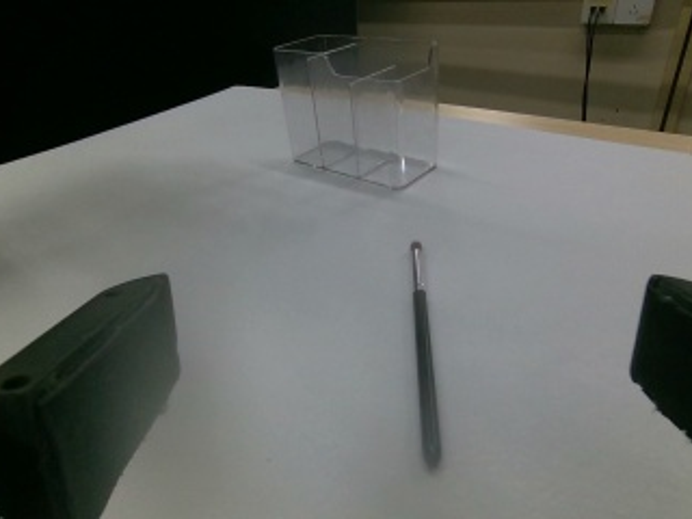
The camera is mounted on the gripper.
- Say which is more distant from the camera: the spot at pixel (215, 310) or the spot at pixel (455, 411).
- The spot at pixel (215, 310).
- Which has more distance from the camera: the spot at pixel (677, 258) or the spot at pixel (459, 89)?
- The spot at pixel (459, 89).
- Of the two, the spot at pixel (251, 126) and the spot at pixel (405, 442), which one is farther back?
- The spot at pixel (251, 126).
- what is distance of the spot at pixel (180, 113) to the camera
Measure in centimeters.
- 61.8 cm.
